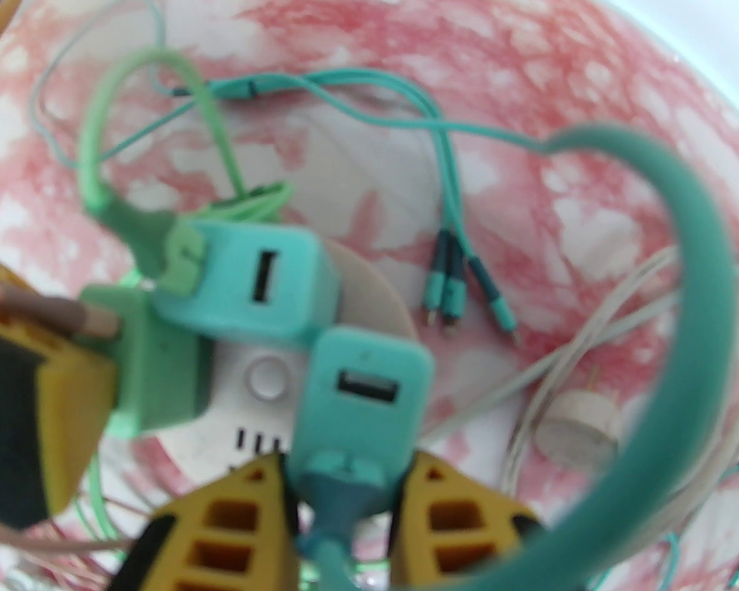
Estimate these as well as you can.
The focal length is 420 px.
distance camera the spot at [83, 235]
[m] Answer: 0.170
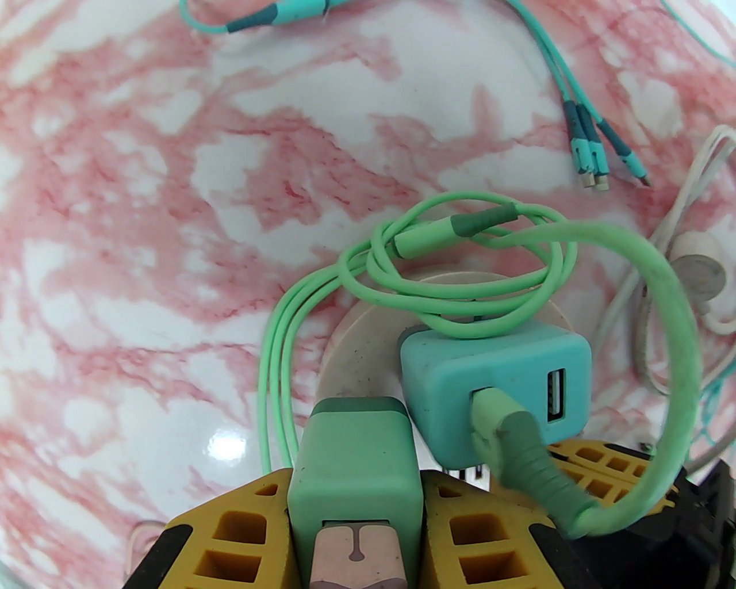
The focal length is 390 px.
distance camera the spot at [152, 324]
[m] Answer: 0.147
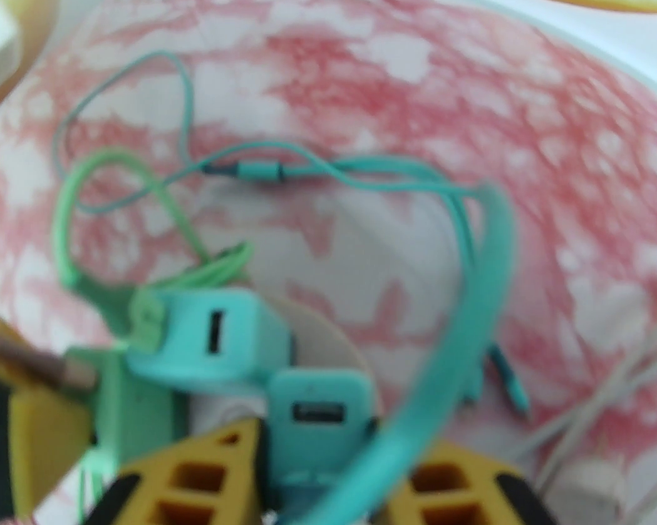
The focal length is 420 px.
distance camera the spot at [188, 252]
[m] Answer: 0.200
